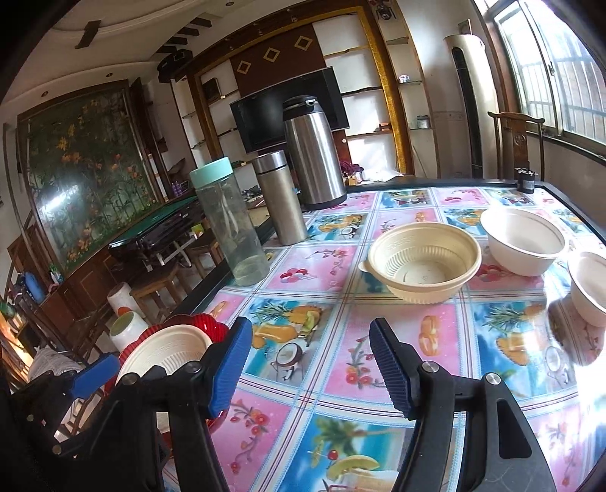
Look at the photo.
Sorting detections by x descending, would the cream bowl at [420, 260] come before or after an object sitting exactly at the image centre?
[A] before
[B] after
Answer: [A] before
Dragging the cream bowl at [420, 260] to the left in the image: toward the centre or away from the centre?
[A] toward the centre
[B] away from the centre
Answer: [A] toward the centre
